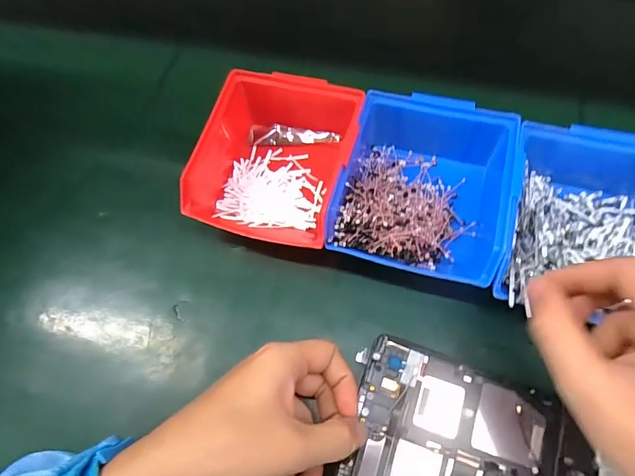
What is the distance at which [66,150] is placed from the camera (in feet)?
2.378

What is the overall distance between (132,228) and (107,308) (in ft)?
0.232

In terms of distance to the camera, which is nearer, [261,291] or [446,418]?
[446,418]

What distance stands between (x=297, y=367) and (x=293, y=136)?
21.9 cm

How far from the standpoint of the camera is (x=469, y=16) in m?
0.872

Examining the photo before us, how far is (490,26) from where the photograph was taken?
2.841 ft

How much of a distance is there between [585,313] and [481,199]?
15.0 cm

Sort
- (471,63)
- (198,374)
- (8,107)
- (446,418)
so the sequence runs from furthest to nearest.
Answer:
1. (471,63)
2. (8,107)
3. (198,374)
4. (446,418)

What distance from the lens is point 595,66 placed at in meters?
0.782

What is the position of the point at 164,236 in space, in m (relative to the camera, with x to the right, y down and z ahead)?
(-0.134, -0.002, 0.367)

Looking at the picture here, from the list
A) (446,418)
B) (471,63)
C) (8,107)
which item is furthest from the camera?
(471,63)

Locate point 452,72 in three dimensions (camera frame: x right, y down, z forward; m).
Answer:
(0.298, -0.365, 0.929)

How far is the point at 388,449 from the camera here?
10.77 inches

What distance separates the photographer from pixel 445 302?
1.127ft

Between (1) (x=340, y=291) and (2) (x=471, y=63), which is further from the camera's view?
(2) (x=471, y=63)

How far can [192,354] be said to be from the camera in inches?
13.03

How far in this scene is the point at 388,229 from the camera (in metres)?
0.326

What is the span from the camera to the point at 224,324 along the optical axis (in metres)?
0.340

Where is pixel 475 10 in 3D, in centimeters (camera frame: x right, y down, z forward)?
(32.5, -46.7, 86.3)

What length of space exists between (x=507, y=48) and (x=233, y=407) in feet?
2.979

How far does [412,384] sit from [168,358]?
7.37 inches

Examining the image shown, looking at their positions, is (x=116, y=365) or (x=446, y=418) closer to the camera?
(x=446, y=418)

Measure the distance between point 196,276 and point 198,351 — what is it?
0.062 metres
